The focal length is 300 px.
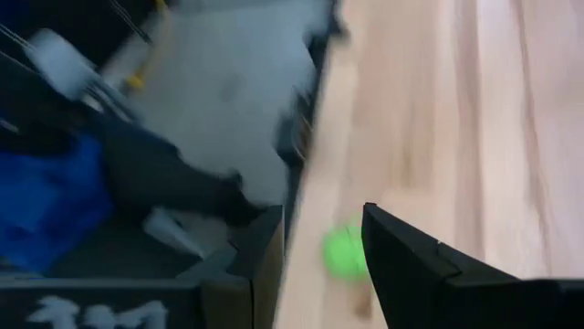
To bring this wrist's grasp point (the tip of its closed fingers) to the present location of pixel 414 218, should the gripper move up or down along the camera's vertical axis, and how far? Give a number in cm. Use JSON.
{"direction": "down", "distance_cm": 3.4}

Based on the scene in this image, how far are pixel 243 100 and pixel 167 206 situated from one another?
0.860m

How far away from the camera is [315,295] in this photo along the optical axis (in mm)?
296

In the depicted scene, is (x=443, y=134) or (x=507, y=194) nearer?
(x=507, y=194)

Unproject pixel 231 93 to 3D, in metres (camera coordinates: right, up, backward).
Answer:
(-0.328, 0.389, -1.589)

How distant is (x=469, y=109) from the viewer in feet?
1.069

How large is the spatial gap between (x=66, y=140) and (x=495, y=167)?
32.86 inches

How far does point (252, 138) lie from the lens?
141.2cm

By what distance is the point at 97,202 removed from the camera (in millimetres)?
726

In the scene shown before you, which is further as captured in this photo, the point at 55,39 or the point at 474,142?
the point at 55,39

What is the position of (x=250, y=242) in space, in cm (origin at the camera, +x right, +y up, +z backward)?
(-1.0, -1.9, -7.4)

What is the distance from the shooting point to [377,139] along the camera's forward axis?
13.60 inches

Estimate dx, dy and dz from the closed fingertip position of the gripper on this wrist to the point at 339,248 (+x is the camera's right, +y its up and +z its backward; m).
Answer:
(0.033, -0.056, -0.159)

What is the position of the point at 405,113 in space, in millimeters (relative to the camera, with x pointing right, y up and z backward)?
(133, 62, -347)

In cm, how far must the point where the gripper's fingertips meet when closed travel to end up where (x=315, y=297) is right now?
21.7

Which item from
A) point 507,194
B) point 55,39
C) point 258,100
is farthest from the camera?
point 258,100

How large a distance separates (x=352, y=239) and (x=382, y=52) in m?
0.263

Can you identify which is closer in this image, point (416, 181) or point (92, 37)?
point (416, 181)

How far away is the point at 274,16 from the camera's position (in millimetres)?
1762

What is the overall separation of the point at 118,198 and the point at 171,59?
141.1cm

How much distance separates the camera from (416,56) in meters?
0.377

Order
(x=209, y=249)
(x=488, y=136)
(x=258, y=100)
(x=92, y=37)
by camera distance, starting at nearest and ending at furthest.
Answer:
(x=488, y=136) < (x=209, y=249) < (x=258, y=100) < (x=92, y=37)

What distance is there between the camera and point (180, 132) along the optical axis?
62.52 inches

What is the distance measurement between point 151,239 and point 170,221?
43.1cm

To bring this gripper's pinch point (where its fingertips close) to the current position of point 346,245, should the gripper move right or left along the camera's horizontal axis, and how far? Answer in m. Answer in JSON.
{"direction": "right", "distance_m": 0.038}

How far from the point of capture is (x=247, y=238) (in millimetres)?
75

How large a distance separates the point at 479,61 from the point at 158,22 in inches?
92.61
